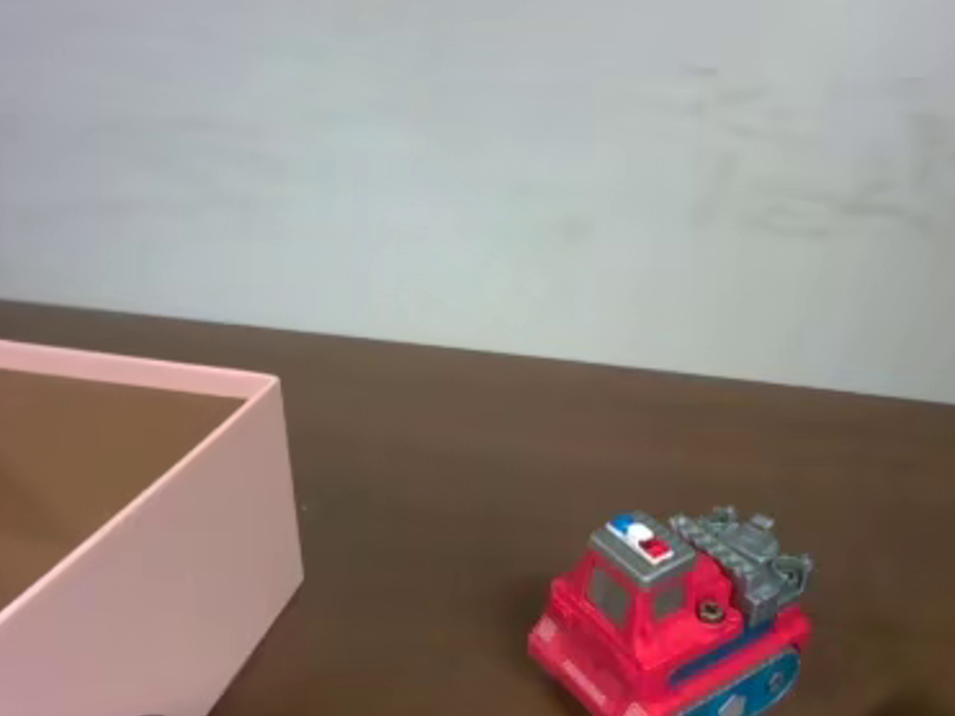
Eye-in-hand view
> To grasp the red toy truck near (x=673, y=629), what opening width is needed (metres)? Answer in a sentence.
It measures about 0.099 metres.
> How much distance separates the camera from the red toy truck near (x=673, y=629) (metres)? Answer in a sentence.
I'd say 0.289 metres.
